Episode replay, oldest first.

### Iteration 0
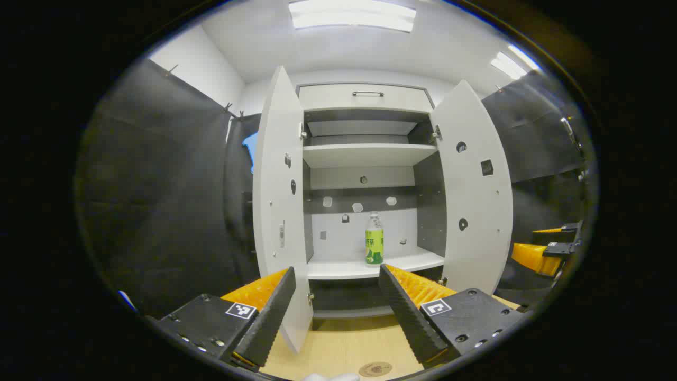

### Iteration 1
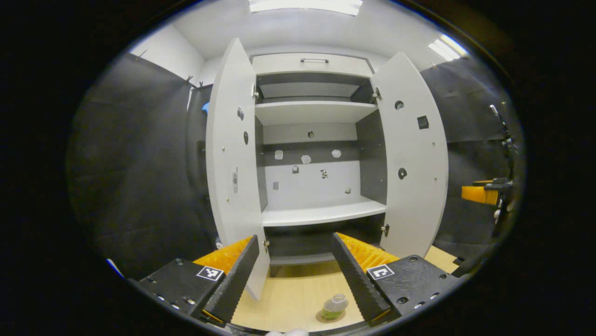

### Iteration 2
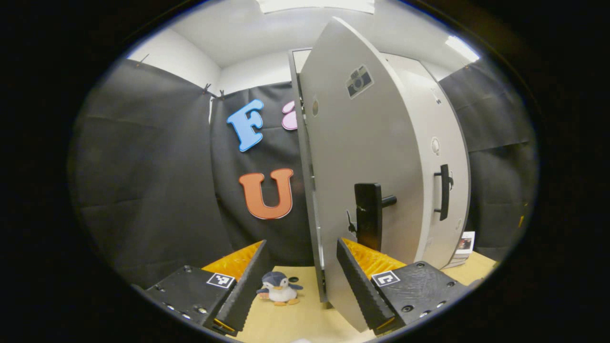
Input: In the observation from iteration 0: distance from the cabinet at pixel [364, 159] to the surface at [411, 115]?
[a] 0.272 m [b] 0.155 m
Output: [a]
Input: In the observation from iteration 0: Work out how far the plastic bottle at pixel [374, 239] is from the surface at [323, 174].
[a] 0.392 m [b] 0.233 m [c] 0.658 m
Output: [a]
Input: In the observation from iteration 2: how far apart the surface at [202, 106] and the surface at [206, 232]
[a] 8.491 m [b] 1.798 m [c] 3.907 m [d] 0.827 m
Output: [d]
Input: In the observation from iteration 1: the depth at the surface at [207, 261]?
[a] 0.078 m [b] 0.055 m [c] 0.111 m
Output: [a]
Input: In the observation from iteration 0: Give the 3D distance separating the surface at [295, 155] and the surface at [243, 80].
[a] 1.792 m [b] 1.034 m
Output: [a]
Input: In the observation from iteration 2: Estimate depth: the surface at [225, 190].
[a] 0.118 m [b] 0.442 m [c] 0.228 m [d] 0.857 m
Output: [d]
